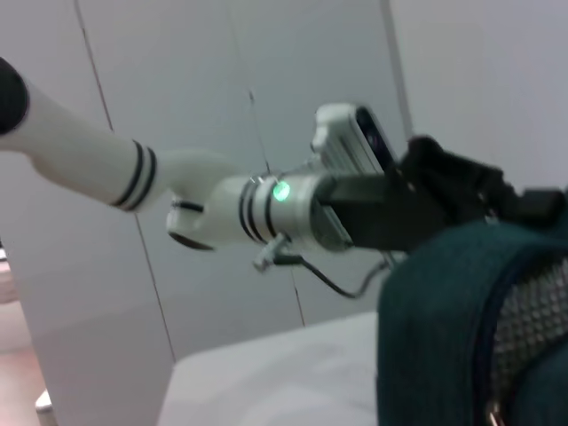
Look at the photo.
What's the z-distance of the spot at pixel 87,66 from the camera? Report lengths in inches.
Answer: 41.8 inches
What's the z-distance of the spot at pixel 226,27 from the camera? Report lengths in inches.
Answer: 42.1 inches
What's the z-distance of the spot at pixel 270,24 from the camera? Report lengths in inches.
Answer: 42.3 inches
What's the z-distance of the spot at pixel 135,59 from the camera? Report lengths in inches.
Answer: 41.9 inches
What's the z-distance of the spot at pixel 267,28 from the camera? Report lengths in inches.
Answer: 42.3 inches
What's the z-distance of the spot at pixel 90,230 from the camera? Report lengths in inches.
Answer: 43.3 inches
